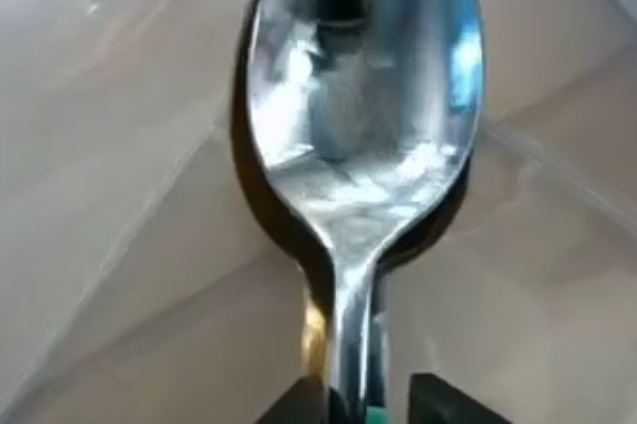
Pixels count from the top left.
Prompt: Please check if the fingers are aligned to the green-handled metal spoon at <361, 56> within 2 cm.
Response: no

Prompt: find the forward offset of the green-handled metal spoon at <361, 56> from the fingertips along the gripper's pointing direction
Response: 0.017 m more.

